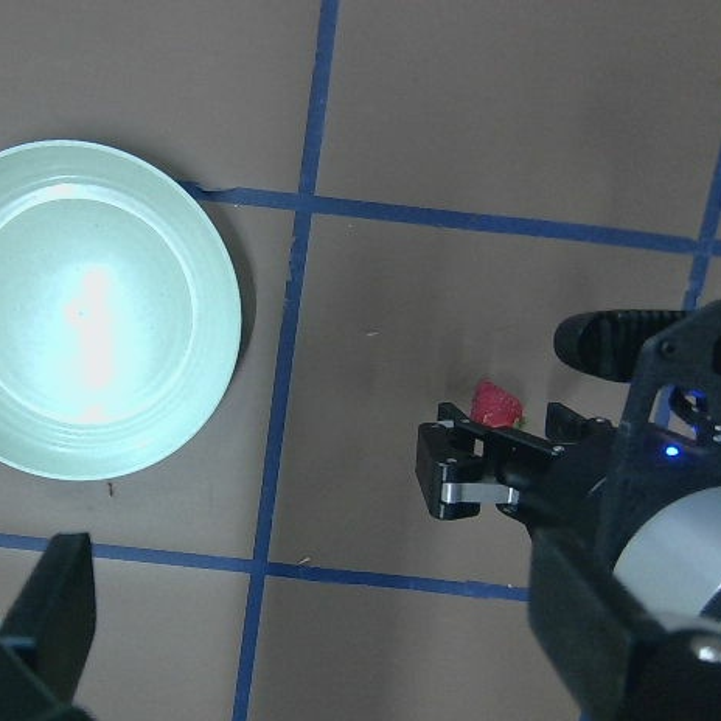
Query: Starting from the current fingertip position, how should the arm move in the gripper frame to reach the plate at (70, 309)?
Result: For the tool tip to get to the plate, move it 13.1 cm left, 1.6 cm up and 28.7 cm forward.
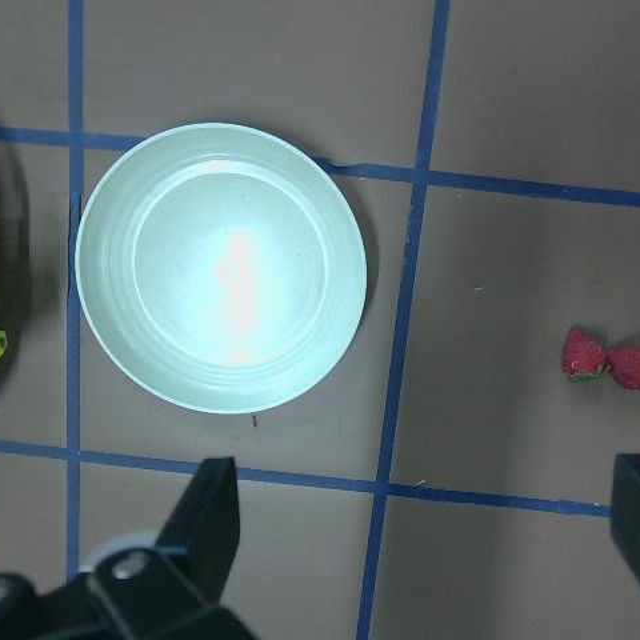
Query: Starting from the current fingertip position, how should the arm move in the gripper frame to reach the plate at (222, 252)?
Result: For the tool tip to get to the plate, move it 12.8 cm left, 2.6 cm up and 28.8 cm forward.
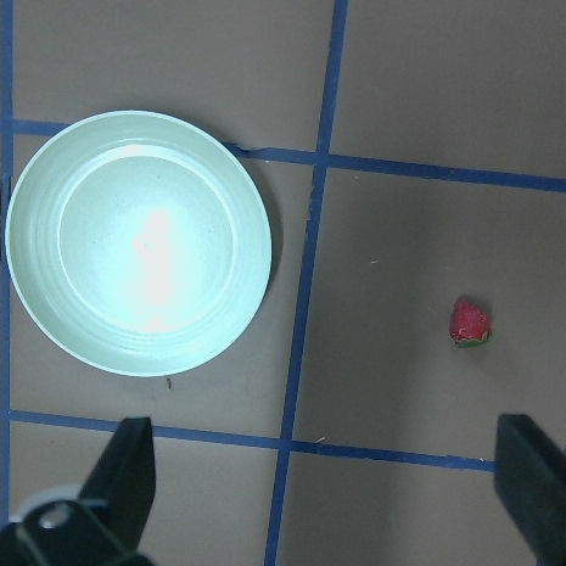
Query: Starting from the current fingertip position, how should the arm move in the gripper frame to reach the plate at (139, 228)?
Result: For the tool tip to get to the plate, move it 12.8 cm left, 2.8 cm up and 28.7 cm forward.
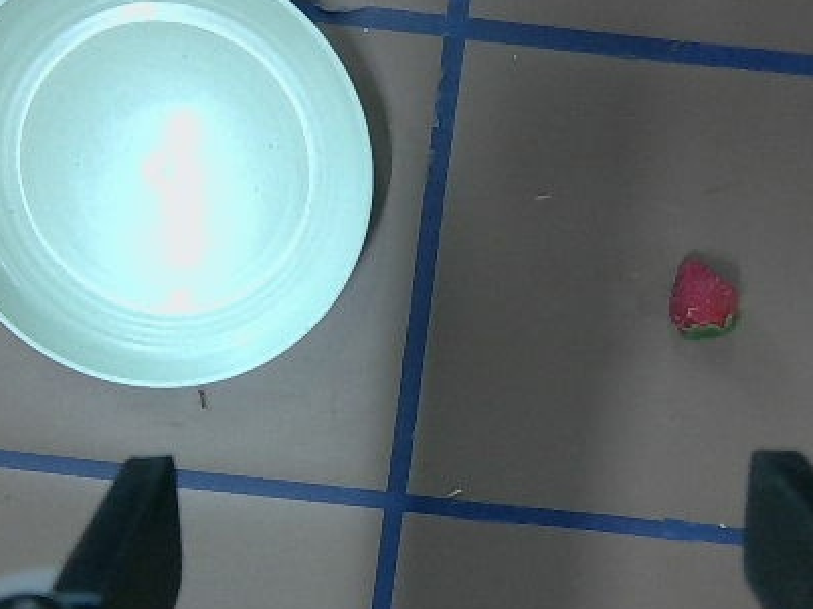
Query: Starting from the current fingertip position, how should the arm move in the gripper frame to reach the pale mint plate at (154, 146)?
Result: For the tool tip to get to the pale mint plate, move it 12.8 cm left, 2.6 cm up and 28.7 cm forward.
